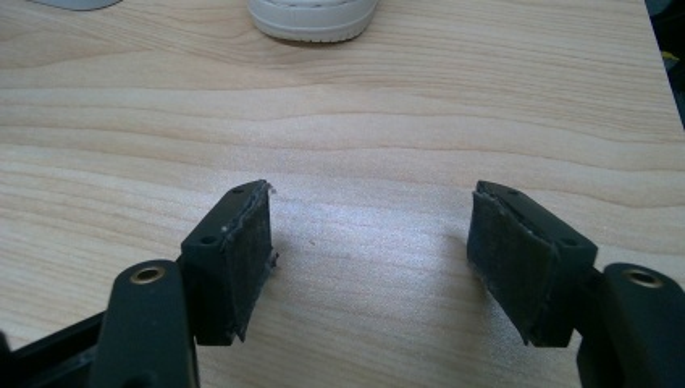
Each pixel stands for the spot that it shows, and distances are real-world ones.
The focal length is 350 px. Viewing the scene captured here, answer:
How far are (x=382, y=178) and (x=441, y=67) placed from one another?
0.061 metres

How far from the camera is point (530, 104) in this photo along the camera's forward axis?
13.6 cm

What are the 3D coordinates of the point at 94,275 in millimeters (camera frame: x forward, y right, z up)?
(103, -73, -24)

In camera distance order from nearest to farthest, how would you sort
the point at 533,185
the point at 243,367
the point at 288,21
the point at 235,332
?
the point at 235,332 < the point at 243,367 < the point at 533,185 < the point at 288,21

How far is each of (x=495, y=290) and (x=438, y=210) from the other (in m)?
0.036

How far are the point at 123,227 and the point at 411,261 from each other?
9.1 centimetres

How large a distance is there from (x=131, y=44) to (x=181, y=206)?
0.088 meters

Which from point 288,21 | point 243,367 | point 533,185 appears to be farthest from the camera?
point 288,21

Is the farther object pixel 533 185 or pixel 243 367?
pixel 533 185

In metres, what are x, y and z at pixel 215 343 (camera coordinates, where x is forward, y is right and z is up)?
(0.063, -0.023, -0.027)

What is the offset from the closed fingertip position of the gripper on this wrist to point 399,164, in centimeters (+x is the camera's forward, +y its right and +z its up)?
(1.0, 1.1, 1.7)

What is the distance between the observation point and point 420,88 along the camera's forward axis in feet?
0.459

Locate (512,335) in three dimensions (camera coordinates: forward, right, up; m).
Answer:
(0.096, 0.047, -0.039)

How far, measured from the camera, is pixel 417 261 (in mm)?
106

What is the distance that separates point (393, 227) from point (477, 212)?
2.8 centimetres

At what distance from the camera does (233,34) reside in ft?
0.509

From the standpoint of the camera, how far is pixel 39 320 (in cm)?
9.7

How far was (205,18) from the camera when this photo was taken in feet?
0.528

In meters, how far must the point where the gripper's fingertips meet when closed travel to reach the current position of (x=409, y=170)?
0.022

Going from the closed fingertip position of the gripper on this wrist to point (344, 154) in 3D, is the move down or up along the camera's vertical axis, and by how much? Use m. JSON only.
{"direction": "up", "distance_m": 0.020}

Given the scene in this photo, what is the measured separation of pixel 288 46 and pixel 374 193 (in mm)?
80

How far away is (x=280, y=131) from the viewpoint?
0.424 feet

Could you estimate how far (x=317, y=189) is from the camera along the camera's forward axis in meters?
0.117

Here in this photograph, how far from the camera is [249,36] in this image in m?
0.155

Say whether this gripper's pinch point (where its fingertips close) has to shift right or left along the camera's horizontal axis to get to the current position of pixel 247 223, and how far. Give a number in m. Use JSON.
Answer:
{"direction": "left", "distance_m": 0.027}

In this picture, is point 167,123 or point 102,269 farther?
point 167,123

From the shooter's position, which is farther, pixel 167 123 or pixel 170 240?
pixel 167 123
